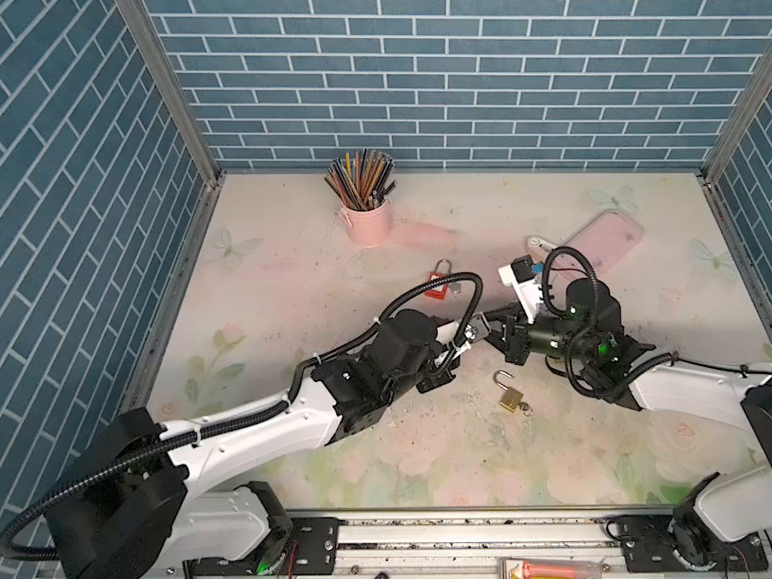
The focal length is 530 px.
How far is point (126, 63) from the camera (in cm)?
94.9
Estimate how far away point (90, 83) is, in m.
0.845
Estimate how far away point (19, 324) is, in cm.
69.9
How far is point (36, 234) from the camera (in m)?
0.727
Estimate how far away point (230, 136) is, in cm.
119.6
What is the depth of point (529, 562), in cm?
72.8
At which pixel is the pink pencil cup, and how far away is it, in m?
(371, 229), 1.067 m
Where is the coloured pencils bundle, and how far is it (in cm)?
(363, 179), 105.4 cm
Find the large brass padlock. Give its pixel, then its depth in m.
(510, 399), 0.882 m
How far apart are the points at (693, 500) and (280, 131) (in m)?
1.021
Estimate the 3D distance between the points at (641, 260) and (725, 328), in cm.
19.7
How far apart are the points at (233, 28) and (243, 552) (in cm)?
85.6
